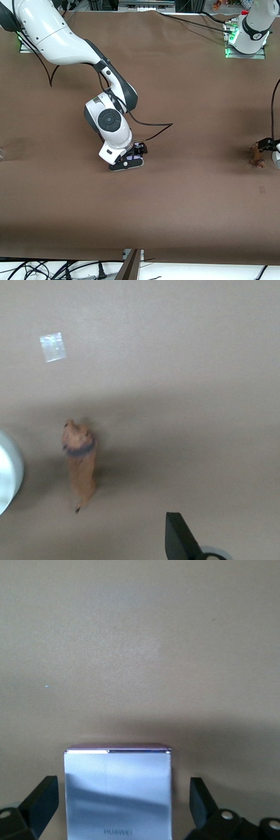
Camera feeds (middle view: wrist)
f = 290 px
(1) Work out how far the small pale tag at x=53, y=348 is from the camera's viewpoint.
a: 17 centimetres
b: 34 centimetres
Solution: b
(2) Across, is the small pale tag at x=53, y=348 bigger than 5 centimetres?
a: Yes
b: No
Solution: b
